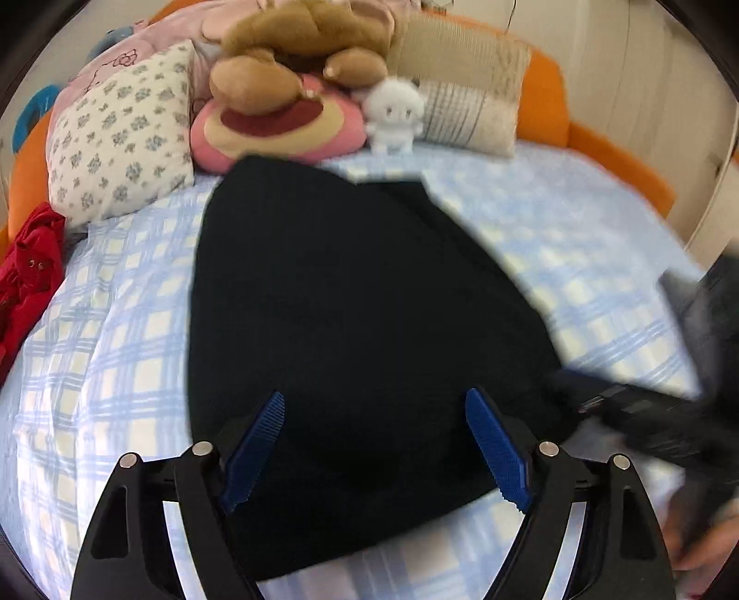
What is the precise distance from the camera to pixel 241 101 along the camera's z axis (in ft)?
1.017

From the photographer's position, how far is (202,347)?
14.8cm

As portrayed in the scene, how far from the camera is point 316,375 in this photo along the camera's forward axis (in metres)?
0.132

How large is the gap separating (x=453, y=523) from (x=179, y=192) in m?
0.574

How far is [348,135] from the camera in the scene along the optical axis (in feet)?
1.433

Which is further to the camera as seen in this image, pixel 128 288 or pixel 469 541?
pixel 128 288

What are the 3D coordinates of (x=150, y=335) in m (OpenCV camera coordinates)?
(-0.189, 0.014, 0.189)

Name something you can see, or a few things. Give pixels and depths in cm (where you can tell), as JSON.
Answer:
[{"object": "black folded fabric garment", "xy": [350, 313], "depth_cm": 15.6}, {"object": "crumpled red garment", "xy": [27, 273]}, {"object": "floral cream pillow", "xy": [123, 129]}]

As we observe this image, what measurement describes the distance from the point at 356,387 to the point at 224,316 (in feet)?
0.312

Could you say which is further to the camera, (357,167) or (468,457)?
(357,167)

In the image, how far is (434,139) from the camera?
54.3 cm

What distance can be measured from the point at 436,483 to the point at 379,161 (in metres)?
0.487

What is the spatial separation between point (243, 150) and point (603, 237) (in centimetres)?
61.3

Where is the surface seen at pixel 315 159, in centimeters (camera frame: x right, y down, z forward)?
(-9.9, -27.9, 43.8)

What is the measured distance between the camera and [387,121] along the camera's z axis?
44.9cm

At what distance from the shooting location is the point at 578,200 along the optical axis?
1.498ft

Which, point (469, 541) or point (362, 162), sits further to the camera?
point (362, 162)

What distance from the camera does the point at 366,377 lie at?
13.2 centimetres
